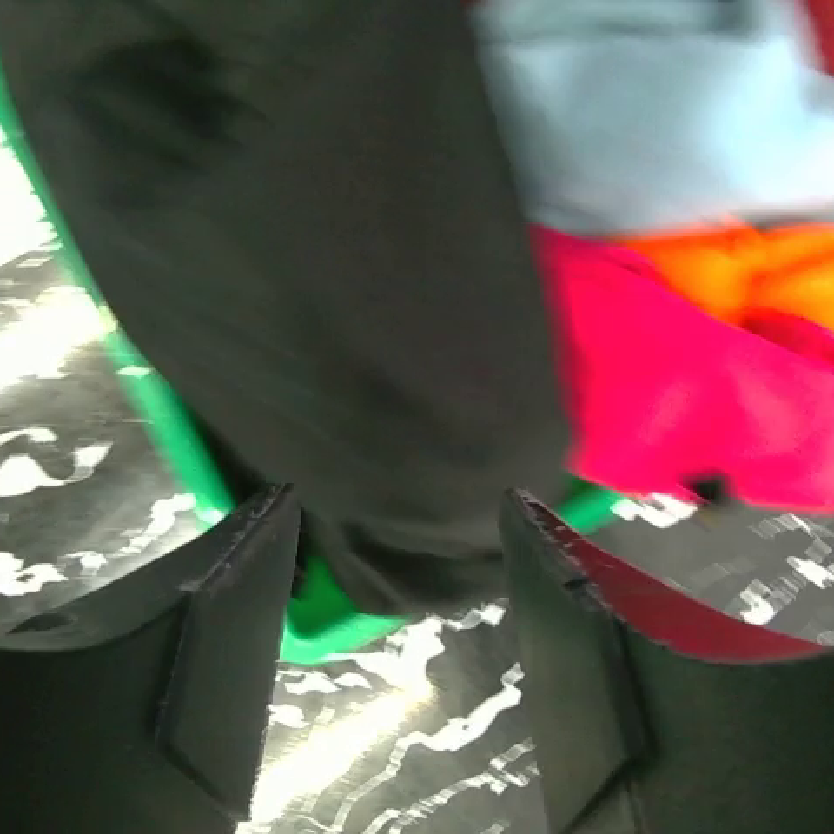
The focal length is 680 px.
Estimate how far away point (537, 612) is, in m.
0.12
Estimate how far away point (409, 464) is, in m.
0.21
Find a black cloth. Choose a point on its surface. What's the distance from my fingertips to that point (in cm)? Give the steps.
Where the fingertips would meet: at (398, 511), depth ~ 14.9 cm
Black cloth: at (278, 178), depth ~ 17.7 cm
Forward = object depth - fingertip depth = 17.7 - 14.9 = 2.8 cm
Right of the fingertips ~ -3.2 cm
Down from the fingertips ~ -8.4 cm
Distance = sqrt(forward**2 + right**2 + down**2) = sqrt(2.8**2 + (-3.2)**2 + (-8.4)**2) = 9.4 cm
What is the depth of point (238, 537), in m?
0.11
